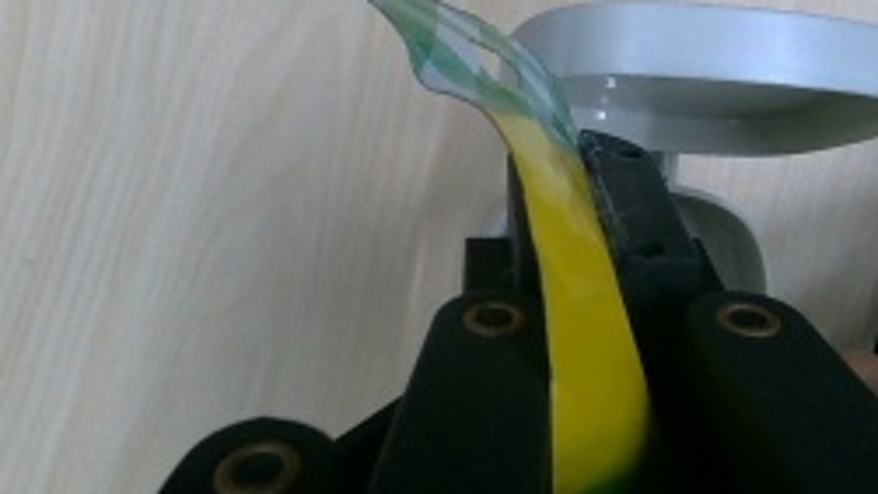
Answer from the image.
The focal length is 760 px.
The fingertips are 7.0 inches off the table.
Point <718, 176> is 0.0 inches above the table.
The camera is 11.4 inches above the table.
